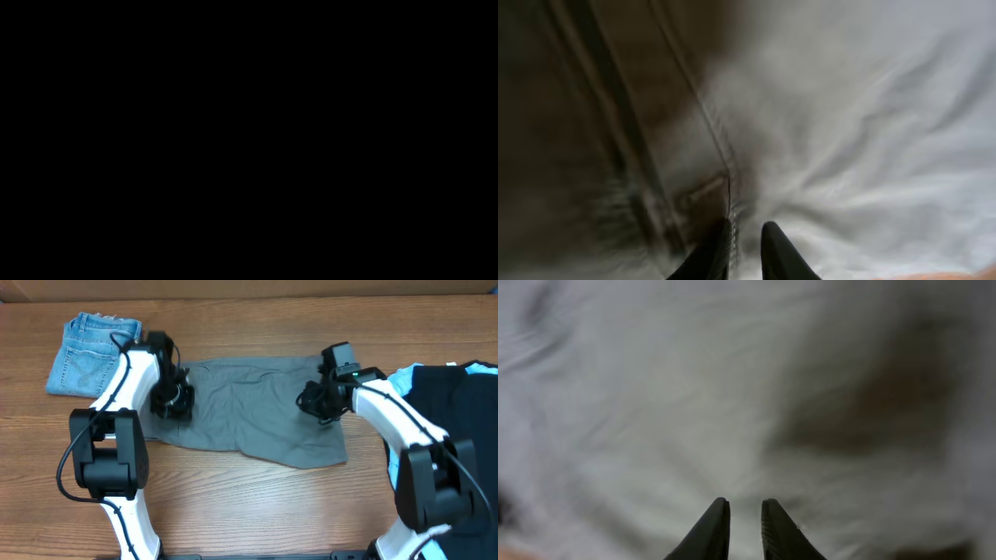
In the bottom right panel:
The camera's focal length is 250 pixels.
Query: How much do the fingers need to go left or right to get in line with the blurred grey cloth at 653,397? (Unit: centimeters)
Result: 6.0 cm to the left.
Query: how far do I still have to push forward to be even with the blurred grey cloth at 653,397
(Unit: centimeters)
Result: 8.5 cm.
